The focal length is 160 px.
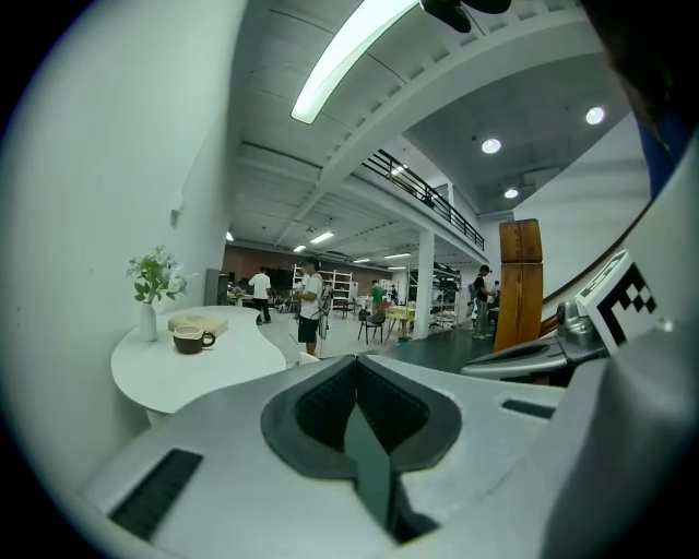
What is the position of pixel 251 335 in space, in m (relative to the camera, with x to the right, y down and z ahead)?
(-0.446, 0.263, 0.638)

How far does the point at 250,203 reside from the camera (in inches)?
118.19

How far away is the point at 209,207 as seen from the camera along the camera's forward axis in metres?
1.111

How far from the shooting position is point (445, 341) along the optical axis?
3.178 metres

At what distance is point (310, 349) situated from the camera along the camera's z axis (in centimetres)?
229.8

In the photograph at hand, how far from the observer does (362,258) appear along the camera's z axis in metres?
5.566

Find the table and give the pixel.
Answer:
[185,369]

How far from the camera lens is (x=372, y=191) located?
7.901ft

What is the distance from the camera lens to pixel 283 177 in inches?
88.46

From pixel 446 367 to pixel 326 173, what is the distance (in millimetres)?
3082

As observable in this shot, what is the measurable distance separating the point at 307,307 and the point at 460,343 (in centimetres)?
315.4

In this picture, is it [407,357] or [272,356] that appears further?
[407,357]

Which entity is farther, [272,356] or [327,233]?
[327,233]

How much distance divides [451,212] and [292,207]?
176.89 inches

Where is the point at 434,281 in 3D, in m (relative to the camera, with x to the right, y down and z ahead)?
(1.890, 0.112, 3.600)

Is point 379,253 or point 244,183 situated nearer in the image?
point 244,183

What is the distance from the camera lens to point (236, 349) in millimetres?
474

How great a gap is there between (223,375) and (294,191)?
9.927 feet
